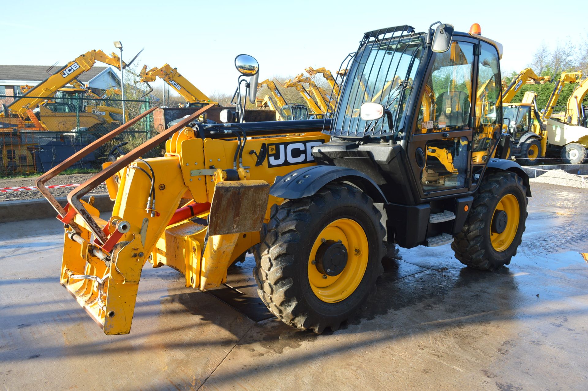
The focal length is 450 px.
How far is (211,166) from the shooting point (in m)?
3.79

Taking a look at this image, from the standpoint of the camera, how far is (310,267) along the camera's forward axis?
3.56 m

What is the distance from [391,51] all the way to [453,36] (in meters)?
0.57

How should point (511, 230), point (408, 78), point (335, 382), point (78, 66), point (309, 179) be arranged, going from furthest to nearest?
point (78, 66), point (511, 230), point (408, 78), point (309, 179), point (335, 382)

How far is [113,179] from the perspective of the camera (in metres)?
4.39

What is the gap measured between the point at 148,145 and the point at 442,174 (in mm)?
2774

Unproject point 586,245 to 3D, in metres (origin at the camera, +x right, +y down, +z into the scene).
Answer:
(4.01, 0.68, 6.15)

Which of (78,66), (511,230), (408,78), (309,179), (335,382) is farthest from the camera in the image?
(78,66)

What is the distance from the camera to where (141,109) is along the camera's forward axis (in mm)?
16984

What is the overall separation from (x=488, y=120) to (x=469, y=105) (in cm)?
44

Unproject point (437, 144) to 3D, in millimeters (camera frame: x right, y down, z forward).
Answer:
(1372, -486, 4285)

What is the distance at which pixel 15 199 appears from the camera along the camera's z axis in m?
8.38

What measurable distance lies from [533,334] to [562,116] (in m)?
18.7

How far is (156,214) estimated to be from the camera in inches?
131

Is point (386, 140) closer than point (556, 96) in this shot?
Yes

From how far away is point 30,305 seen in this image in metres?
4.01

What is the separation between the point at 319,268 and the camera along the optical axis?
3535 millimetres

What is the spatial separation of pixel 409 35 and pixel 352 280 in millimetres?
2319

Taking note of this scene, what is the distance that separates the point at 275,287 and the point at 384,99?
2082mm

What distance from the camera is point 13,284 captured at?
177 inches

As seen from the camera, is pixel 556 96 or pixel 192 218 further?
pixel 556 96

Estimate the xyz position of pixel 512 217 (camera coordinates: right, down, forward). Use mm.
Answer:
(2566, 263, 5262)

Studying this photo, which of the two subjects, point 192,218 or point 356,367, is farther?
point 192,218
